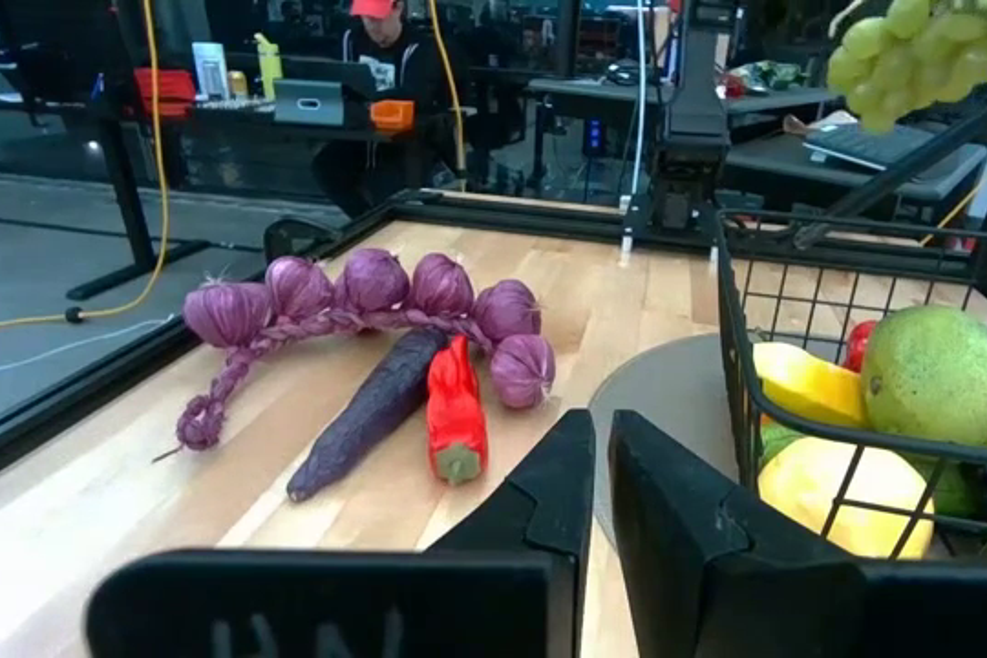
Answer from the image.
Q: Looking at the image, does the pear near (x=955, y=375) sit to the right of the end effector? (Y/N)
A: Y.
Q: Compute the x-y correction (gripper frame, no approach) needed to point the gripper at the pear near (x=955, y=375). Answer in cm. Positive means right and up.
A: [18.6, -6.2]
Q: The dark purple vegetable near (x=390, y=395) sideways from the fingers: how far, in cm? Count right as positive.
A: -11.7
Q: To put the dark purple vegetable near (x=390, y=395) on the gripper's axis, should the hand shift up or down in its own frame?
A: down
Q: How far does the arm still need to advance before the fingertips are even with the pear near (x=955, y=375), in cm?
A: 16.3
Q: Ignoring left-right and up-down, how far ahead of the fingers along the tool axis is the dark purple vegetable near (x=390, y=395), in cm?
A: 26.2
